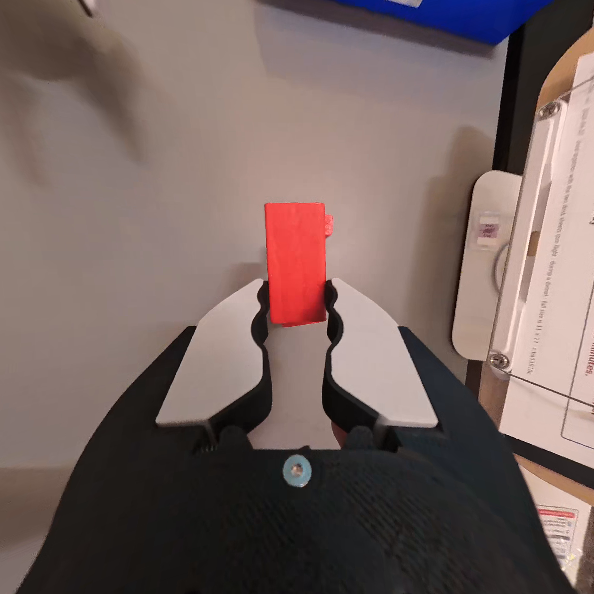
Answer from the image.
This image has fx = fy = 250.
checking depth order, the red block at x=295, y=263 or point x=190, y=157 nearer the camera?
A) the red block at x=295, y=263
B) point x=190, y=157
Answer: A) the red block at x=295, y=263
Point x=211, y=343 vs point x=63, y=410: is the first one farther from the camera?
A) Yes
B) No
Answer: B) No
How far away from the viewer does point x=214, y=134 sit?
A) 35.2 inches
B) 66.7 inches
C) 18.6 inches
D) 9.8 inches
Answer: D) 9.8 inches
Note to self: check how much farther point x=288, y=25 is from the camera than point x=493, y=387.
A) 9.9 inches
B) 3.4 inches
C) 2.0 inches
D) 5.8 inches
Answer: C) 2.0 inches
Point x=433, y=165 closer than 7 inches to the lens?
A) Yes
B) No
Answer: B) No
